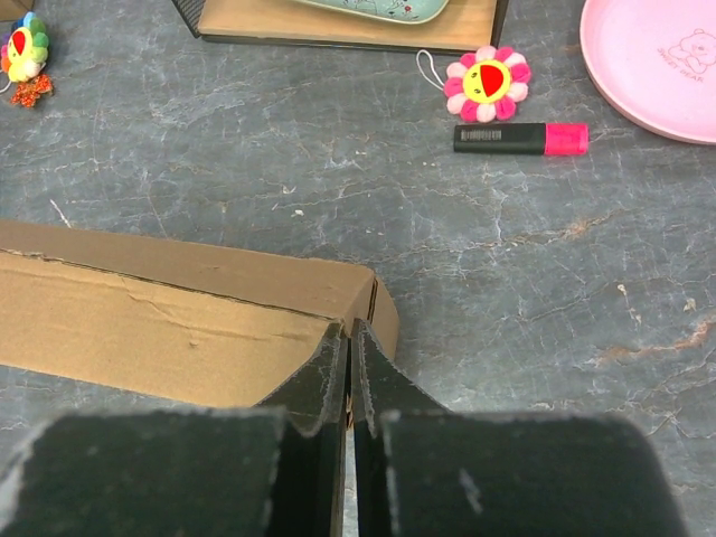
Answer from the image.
[INFO] fingertips to the box seen at [468, 25] along approach axis: 0.34 meters
[INFO] the box seen at [468, 25] L-R distance from jaws: right 0.10 meters
[INFO] lateral move to align with the flower charm seen at [486, 83]: right 0.11 meters
[INFO] Euclidean distance to the pink marker from fingertips: 0.28 meters
[INFO] the flower charm seen at [486, 83] distance along gripper axis: 0.28 meters
